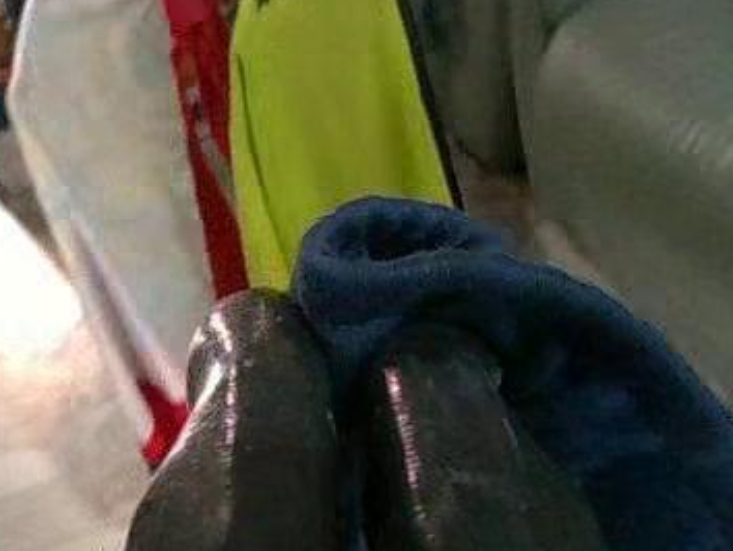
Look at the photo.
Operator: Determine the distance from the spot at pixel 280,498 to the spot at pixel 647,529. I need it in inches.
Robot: Roughly 2.1 inches in a straight line.
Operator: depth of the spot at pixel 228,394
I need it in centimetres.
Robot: Somewhere near 7.1 centimetres.
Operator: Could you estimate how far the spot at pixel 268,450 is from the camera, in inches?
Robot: Estimated at 2.5 inches.
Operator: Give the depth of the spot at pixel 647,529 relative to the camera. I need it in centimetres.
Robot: 9.6 centimetres.
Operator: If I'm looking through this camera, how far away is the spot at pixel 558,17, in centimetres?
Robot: 103.6 centimetres or so.
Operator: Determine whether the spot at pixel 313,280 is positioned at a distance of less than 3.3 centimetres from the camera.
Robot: no
